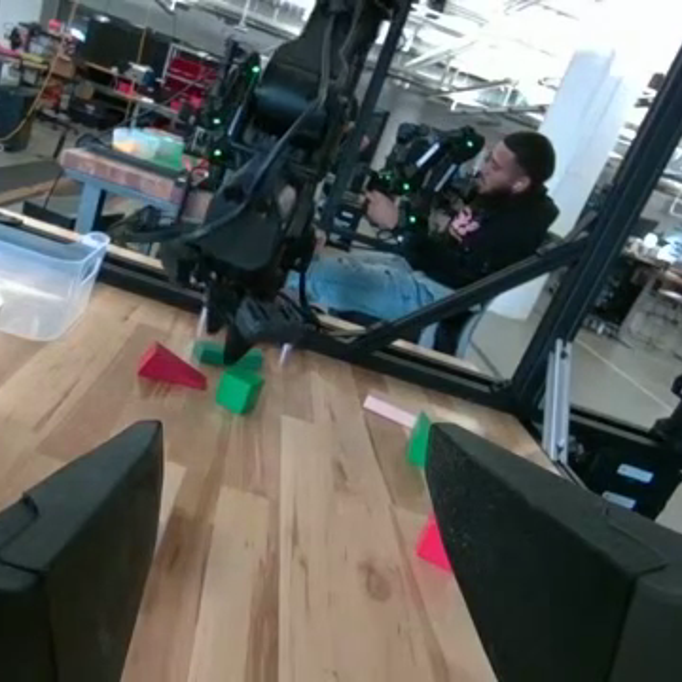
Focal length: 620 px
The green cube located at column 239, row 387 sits forty-four centimetres from the gripper's fingertips.
